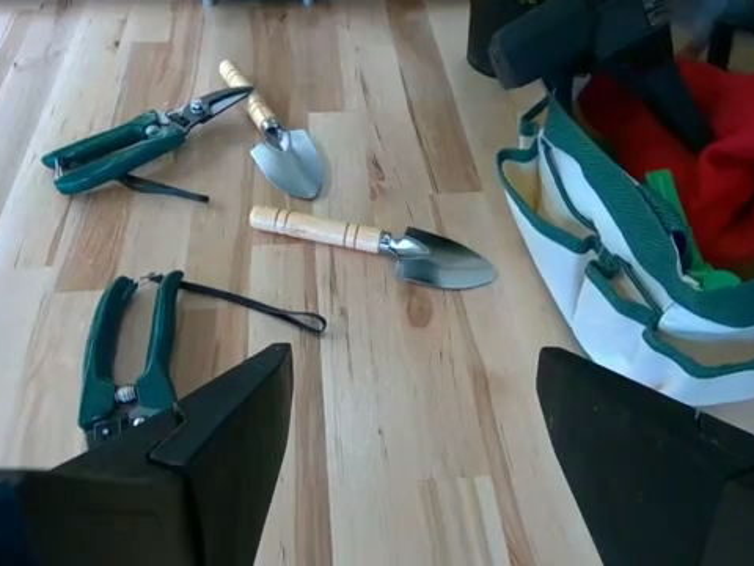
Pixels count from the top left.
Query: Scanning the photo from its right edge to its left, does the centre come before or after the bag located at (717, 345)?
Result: after
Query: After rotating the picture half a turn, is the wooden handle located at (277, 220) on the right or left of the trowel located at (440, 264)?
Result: right
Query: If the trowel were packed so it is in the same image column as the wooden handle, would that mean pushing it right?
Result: no
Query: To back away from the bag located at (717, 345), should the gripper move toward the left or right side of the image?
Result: left
